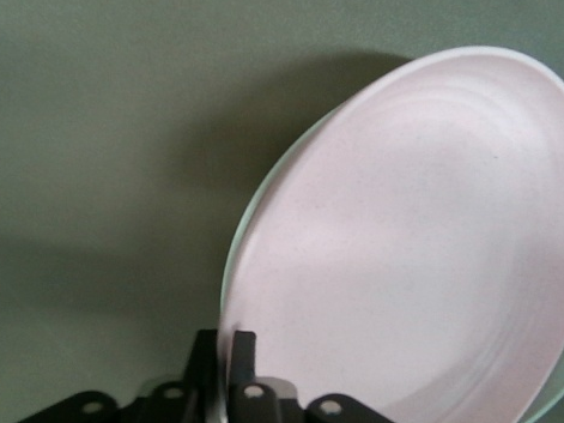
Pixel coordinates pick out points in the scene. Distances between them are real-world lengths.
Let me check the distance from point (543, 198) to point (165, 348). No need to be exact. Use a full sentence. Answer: The direct distance between point (543, 198) and point (165, 348) works out to 182 mm.
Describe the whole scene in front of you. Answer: A pale pink, round plate fills much of the right side of the view, with the edge of a pale green dish showing behind it. My black gripper fingers are at the pink plate's rim near the bottom of the view. The background is a plain grey-green surface with soft shadows across it.
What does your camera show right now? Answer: My black gripper is at the rim of a pale pink plate, with a pale green dish partly visible behind it, against a plain grey-green surface.
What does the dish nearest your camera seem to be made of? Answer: Probably speckled plastic
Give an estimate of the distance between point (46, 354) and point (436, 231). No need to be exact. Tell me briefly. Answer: Going straight from point (46, 354) to point (436, 231) covers 181 mm.
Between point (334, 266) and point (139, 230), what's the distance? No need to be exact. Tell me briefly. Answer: The Euclidean distance from point (334, 266) to point (139, 230) measures 83 mm.
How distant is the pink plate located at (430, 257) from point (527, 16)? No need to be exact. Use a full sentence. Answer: The actual distance between point (527, 16) and the pink plate located at (430, 257) is close to 113 mm.
